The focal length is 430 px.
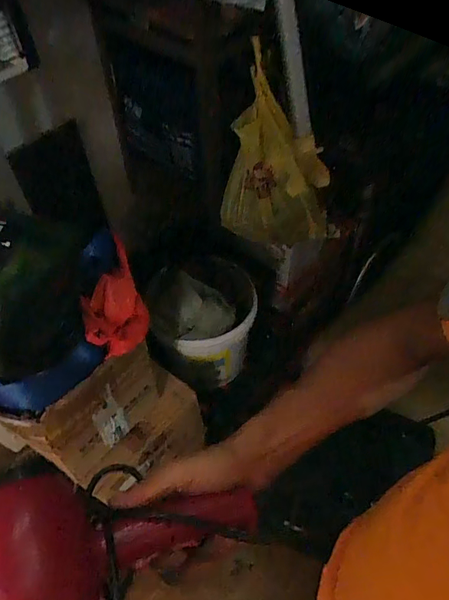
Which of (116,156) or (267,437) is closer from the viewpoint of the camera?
(267,437)

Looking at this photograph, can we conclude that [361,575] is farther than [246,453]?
Yes

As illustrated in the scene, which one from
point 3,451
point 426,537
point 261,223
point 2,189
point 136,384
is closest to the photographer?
point 426,537

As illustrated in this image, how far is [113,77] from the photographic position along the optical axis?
802 mm

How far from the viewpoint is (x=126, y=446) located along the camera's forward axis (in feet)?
3.096

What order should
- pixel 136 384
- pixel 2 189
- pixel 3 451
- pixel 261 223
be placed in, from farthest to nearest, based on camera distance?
pixel 3 451
pixel 261 223
pixel 136 384
pixel 2 189

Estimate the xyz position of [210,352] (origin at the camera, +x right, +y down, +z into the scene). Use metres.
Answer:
(-0.035, 0.129, 1.066)

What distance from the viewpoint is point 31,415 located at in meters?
0.646

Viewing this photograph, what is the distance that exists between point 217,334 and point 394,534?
24.94 inches

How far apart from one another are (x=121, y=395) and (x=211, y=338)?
0.269 m

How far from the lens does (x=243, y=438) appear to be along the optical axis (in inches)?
16.21

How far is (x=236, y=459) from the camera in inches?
15.68

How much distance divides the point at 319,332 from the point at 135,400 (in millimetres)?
905

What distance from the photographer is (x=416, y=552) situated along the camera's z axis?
0.386 m

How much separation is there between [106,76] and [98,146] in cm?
24.4

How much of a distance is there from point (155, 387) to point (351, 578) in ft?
1.838

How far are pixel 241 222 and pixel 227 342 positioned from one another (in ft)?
0.965

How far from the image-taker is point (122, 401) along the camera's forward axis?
0.840 m

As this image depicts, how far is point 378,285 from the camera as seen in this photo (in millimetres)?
1702

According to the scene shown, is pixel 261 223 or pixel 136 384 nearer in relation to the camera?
pixel 136 384

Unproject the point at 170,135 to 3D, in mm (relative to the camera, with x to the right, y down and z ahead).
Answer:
(-123, -375, 989)

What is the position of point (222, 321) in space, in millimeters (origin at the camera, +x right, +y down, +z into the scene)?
(-4, 51, 1008)

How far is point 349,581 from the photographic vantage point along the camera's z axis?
499 millimetres
